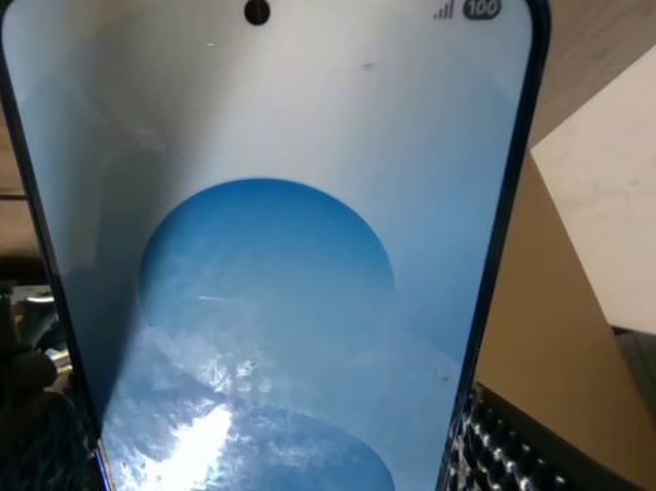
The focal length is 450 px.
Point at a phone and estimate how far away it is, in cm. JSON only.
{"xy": [269, 141], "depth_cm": 6.7}
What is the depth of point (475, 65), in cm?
6.1
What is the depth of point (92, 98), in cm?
6.6
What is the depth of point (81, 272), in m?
0.078
